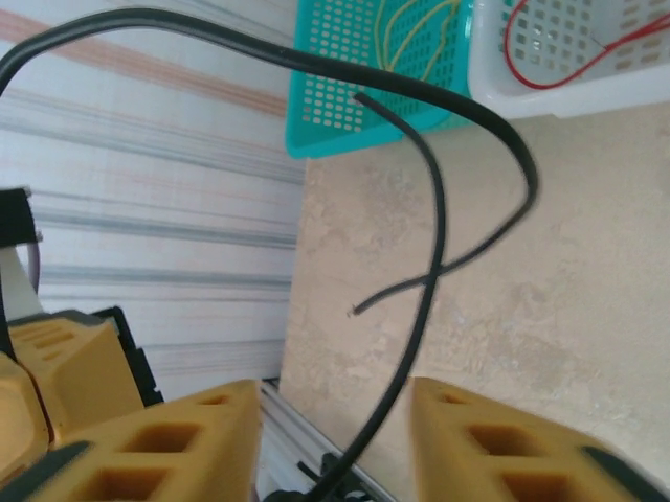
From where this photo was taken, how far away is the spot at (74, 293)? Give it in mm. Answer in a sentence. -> That's 562 millimetres.
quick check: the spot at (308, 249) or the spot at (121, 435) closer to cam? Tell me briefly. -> The spot at (121, 435), I think.
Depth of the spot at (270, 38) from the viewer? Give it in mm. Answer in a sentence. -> I'd say 671 millimetres.
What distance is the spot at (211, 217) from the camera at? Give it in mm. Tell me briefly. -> 654 millimetres or so.
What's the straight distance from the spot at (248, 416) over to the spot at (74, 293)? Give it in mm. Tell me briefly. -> roughly 587 millimetres
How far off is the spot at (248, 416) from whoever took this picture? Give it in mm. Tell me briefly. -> Estimated at 82 millimetres.
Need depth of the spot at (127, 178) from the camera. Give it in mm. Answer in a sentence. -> Its depth is about 581 millimetres.
